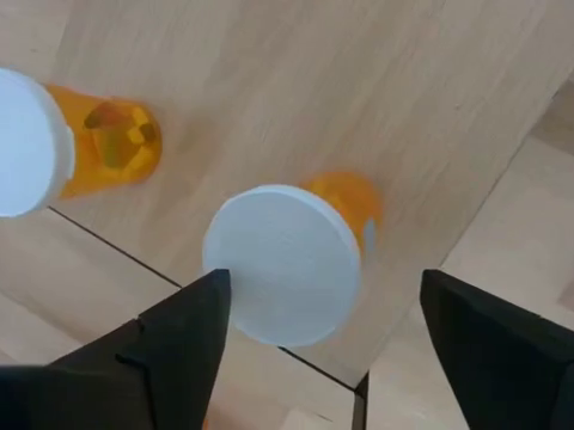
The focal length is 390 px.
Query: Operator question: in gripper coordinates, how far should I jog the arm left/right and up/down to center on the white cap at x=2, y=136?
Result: Left: 9.8 cm, then up: 3.8 cm.
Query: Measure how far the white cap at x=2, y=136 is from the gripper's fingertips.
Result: 10.7 cm.
